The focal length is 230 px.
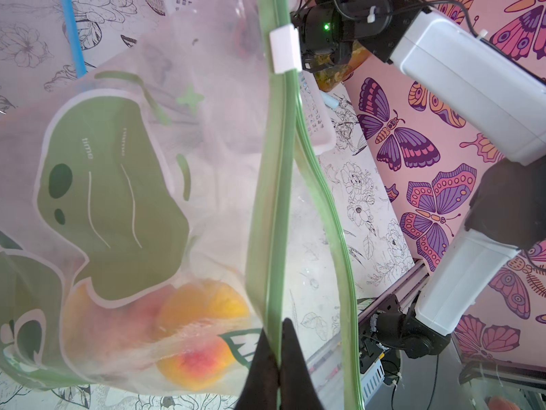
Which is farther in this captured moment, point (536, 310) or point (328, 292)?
point (536, 310)

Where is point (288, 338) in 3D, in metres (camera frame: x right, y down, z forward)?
(0.006, 0.044, 0.081)

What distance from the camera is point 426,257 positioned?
2.214 ft

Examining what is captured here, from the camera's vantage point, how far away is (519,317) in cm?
53.2

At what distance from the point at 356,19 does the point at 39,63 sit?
1.361 ft

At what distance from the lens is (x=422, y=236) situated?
26.44 inches

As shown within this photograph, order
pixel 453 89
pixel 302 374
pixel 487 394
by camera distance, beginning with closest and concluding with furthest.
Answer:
1. pixel 302 374
2. pixel 453 89
3. pixel 487 394

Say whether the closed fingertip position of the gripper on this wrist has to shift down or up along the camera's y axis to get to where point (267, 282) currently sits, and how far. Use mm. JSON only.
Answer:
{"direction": "up", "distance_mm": 20}

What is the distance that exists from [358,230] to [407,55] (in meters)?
0.399

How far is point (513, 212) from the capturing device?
0.795 ft

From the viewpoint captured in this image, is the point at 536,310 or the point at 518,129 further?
the point at 536,310

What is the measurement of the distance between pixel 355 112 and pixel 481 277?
600 mm

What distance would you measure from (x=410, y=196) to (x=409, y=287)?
0.244 metres

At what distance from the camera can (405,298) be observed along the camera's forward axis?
1.925 feet

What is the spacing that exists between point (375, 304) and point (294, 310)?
23.3 centimetres

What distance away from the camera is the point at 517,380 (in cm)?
53.7

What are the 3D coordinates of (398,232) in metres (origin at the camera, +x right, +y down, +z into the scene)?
(0.373, 0.077, 0.671)

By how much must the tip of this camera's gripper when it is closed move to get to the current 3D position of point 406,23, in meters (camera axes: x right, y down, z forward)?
(0.140, -0.230, 0.142)

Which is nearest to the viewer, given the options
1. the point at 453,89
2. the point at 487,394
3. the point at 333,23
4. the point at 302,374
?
the point at 302,374

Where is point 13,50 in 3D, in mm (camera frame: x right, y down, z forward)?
(-336, -188, 304)

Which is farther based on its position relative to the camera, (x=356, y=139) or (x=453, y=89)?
(x=356, y=139)

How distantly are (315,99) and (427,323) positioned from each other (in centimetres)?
43.5

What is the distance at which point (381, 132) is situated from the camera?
705 mm

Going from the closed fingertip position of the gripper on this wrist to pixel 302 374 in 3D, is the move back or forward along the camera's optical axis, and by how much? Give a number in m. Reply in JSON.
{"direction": "back", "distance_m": 0.029}

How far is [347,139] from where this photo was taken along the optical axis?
2.208 feet

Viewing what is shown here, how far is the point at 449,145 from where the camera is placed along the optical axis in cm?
57.8

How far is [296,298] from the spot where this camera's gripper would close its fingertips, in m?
0.348
